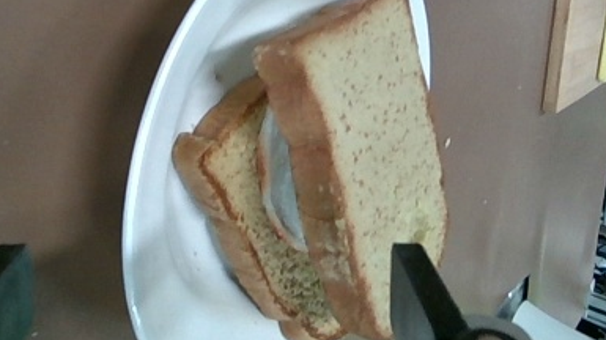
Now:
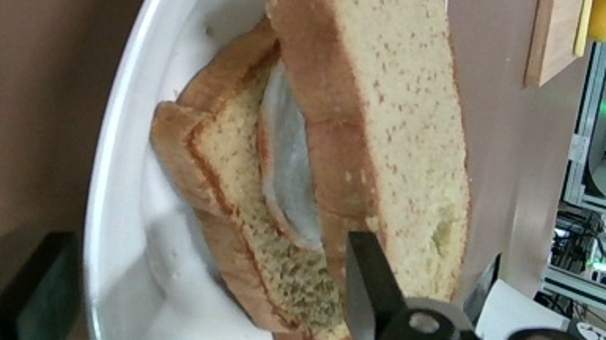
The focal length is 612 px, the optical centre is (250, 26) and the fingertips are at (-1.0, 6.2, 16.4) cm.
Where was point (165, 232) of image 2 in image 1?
[186, 236]
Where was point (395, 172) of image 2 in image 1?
[362, 185]
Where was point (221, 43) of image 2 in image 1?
[228, 86]
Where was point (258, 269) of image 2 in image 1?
[261, 265]
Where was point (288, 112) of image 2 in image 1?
[280, 140]
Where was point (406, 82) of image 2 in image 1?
[373, 115]
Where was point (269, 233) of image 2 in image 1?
[270, 237]
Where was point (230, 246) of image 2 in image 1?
[237, 246]
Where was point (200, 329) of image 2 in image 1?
[218, 315]
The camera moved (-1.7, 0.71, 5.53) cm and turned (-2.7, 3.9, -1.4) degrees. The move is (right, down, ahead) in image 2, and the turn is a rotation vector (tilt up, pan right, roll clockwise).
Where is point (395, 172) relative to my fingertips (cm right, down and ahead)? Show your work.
Same point in image 1: (362, 185)
Lens distortion: small
With the camera's turn undone = (362, 185) rotated by (2.7, -3.9, 1.4) degrees = (315, 155)
Disparity in x = 315 - 395 = -80 px
Pixels from centre = 315 - 250 = 65 px
Depth = (focal length × move right - pixels from centre × move ahead) / disparity = (612 × (-1.7) - 65 × 5.53) / (-80) = (-1040.4 - 359.45) / (-80) = -1399.85 / (-80) = 17.5 cm
Right of the camera = (x - centre x) × depth / focal length = (395 - 250) × 17.5 / 612 = 4.1 cm
Down from the camera = (y - centre y) × depth / focal length = (172 - 26) × 17.5 / 612 = 4.2 cm
Offset = (right, down, depth) - fingertips = (4.1, 4.2, 17.5) - (-1.0, 6.2, 16.4) = (5.1, -2.0, 1.1) cm
Between the fingers? no
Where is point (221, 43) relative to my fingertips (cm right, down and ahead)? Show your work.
Same point in image 1: (228, 86)
Lens distortion: small
With the camera's turn undone = (228, 86) rotated by (2.7, -3.9, 1.4) degrees = (185, 56)
Disparity in x = 185 - 221 = -36 px
Pixels from centre = 185 - 250 = -65 px
Depth = (focal length × move right - pixels from centre × move ahead) / disparity = (612 × (-1.7) - (-65) × 5.53) / (-36) = (-1040.4 - (-359.45)) / (-36) = -680.95 / (-36) = 18.9 cm
Right of the camera = (x - centre x) × depth / focal length = (221 - 250) × 18.9 / 612 = -0.9 cm
Down from the camera = (y - centre y) × depth / focal length = (43 - 26) × 18.9 / 612 = 0.5 cm
Offset = (right, down, depth) - fingertips = (-0.9, 0.5, 18.9) - (-1.0, 6.2, 16.4) = (0.1, -5.7, 2.5) cm
Between the fingers? no
